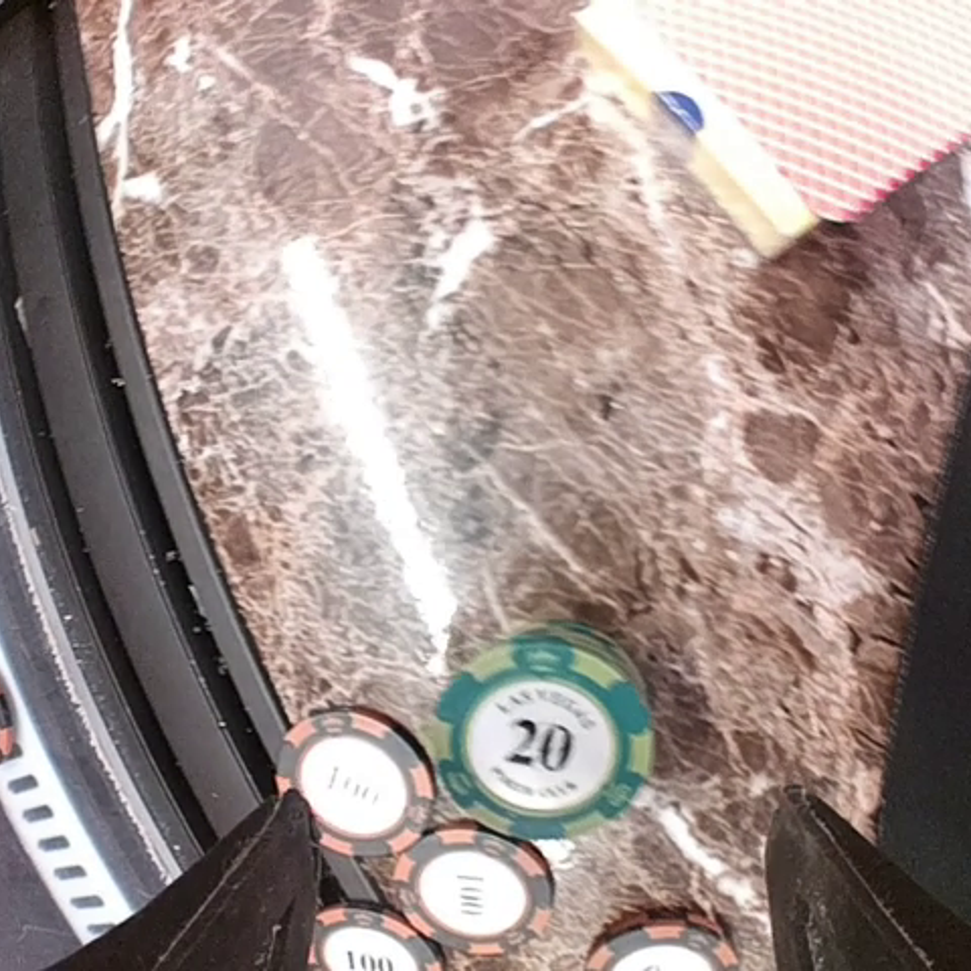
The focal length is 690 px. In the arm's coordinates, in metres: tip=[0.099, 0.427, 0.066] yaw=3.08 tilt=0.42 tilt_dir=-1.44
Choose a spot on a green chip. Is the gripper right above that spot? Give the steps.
Green chip: at (543, 733)
Where the gripper would land: (554, 773)
Error right in the picture ≈ -0.001 m
Error up in the picture ≈ 0.008 m
Picture right, in the arm's axes = (cos(yaw), sin(yaw)) = (cos(3.08), sin(3.08)) = (-0.998, 0.062)
Picture up, in the arm's axes = (-sin(yaw), cos(yaw)) = (-0.062, -0.998)
Move = error right × picture right + error up × picture up = -0.001 × (-0.998, 0.062) + 0.008 × (-0.062, -0.998) = (0.001, -0.008) m
Target = tip + move = (0.099, 0.427) + (0.001, -0.008) = (0.100, 0.419) m
Length of the move = √(0.001² + (-0.008)²) = 0.008 m
Lined up (within 0.02 m)? 0.008 < 0.02, so yes
